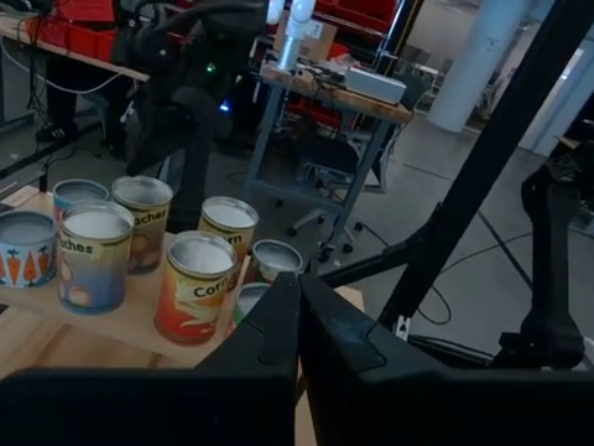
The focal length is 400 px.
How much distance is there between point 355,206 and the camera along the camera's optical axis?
3.35 metres

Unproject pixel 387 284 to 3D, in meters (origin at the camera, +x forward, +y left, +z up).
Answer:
(2.484, -0.547, -0.373)

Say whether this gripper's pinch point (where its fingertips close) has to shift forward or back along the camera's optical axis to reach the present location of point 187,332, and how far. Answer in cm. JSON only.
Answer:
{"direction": "forward", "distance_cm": 28.2}

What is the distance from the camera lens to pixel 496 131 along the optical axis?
1.643 feet

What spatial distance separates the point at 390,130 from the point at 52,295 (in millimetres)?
2024

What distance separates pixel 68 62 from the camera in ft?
7.21

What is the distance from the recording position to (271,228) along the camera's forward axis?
2.61 metres

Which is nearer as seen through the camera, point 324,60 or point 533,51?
point 533,51

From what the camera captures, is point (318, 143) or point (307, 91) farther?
point (318, 143)

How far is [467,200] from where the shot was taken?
540 millimetres

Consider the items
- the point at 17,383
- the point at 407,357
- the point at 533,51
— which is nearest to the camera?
the point at 17,383

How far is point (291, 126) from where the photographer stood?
9.896 ft

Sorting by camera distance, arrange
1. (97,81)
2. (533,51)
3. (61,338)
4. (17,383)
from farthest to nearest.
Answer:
(97,81) > (61,338) > (533,51) > (17,383)

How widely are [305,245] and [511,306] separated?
143.7 centimetres

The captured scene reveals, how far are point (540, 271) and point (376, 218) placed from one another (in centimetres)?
260.3

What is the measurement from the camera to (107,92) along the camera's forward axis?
234.8 centimetres

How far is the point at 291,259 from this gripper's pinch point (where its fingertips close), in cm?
39.7

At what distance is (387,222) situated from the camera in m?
3.27

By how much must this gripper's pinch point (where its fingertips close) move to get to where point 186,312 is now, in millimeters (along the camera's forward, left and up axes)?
(271, 109, -67)

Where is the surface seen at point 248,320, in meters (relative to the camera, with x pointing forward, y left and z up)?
(0.075, 0.009, -0.018)

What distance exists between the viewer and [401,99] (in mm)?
2096

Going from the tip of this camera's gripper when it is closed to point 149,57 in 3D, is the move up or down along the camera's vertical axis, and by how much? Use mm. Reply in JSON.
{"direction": "up", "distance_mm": 175}

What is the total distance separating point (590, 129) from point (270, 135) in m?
4.86

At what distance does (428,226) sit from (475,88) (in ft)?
17.86

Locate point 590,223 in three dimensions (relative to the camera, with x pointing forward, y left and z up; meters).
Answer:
(4.645, -3.228, -0.008)

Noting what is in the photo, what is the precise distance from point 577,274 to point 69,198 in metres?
4.13

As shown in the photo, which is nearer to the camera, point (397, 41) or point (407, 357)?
point (407, 357)
